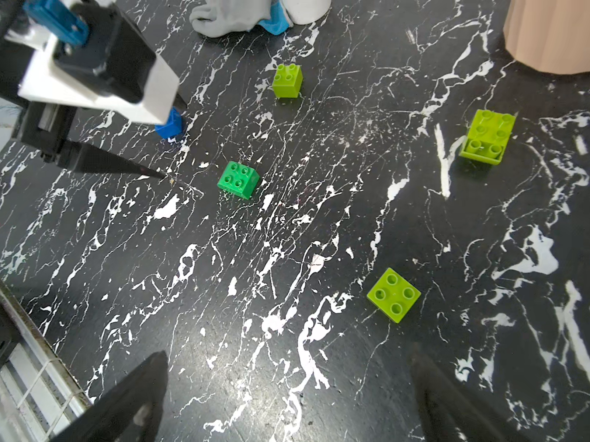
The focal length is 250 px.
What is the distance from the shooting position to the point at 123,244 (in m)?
0.338

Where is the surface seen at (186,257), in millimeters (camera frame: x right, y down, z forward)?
(-134, 43, 305)

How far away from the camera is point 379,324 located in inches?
8.99

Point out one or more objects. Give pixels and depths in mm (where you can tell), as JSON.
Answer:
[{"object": "dark green brick", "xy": [238, 179], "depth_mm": 294}, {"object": "blue brick", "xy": [169, 125]}, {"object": "small lime brick", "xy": [286, 80], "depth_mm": 321}, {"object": "square lime brick", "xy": [394, 294], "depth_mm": 214}]

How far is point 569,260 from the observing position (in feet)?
0.682

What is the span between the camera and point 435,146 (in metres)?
0.267

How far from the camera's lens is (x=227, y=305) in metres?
0.272

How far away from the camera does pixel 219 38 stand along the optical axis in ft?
1.381

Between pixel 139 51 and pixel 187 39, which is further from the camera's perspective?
pixel 187 39

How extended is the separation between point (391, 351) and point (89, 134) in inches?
22.04

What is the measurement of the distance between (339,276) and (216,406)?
0.171m

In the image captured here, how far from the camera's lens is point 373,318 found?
231mm

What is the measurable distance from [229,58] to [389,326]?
41.9cm

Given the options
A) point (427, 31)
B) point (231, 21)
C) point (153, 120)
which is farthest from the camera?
point (231, 21)

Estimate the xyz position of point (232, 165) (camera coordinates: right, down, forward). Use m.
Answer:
(-0.076, -0.063, 0.302)

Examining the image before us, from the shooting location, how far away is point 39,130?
15.2cm

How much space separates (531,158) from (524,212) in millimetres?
52

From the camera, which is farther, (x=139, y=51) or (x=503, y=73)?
(x=503, y=73)
